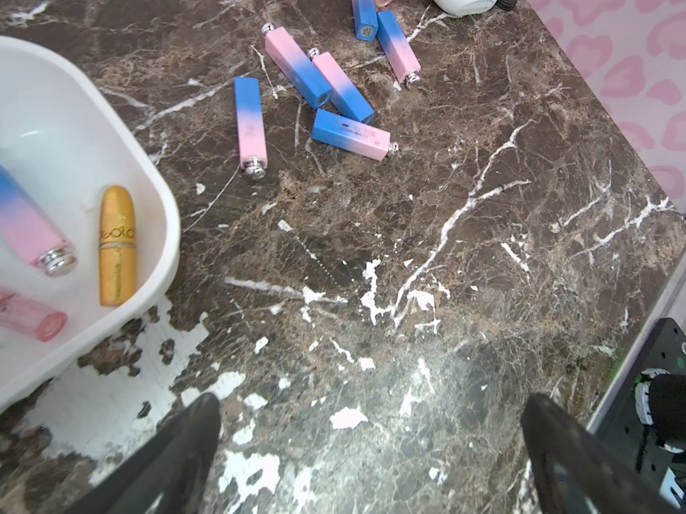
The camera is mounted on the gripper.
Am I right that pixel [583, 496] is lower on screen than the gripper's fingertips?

Yes.

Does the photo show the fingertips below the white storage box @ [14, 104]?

Yes.

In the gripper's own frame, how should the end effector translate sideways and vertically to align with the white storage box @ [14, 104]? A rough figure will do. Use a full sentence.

The gripper should go 22 centimetres to the left and 6 centimetres up.

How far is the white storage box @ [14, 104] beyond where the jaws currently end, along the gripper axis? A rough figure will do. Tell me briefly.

Roughly 14 centimetres ahead of the tips.

